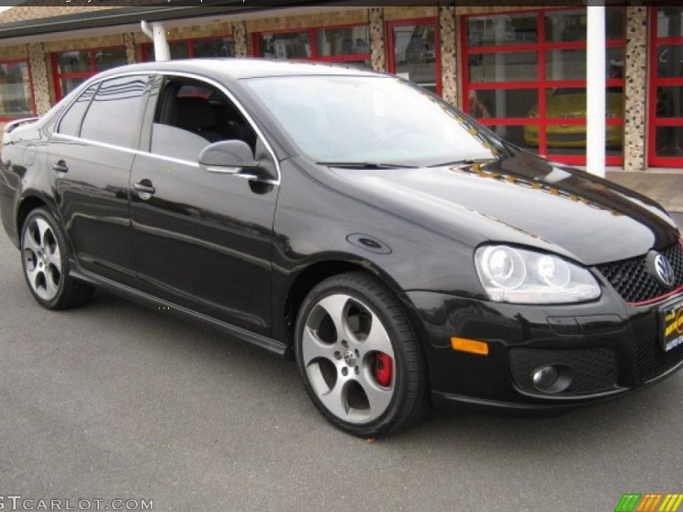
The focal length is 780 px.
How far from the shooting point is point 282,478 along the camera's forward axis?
3154 millimetres

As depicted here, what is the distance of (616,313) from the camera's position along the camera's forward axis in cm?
300

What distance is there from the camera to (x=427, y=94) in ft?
15.8

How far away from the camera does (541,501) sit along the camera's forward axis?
290 cm

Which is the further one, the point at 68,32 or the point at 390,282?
the point at 68,32

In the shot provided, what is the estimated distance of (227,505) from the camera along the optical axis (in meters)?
2.96

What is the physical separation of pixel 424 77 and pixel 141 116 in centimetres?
984

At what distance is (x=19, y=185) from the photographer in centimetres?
549

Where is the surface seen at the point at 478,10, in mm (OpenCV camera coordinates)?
(2253, -4032, 12823)

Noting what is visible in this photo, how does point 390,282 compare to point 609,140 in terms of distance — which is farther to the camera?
point 609,140

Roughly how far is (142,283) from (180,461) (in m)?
1.47

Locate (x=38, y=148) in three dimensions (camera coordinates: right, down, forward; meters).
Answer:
(-2.08, -0.74, 5.36)

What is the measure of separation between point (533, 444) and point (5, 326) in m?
3.62

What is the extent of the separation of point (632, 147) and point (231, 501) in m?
10.5

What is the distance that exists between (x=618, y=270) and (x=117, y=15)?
44.5ft

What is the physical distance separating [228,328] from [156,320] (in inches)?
55.2

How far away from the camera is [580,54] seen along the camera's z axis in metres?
12.2

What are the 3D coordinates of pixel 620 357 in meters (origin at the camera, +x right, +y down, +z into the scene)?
(1.08, 0.39, 3.03)

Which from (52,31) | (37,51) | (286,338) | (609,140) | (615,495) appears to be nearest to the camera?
(615,495)

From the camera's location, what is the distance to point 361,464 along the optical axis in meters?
3.23

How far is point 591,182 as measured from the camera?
4052 millimetres

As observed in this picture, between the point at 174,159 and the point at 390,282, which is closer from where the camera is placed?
the point at 390,282

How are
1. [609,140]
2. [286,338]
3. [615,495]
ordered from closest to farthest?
[615,495], [286,338], [609,140]
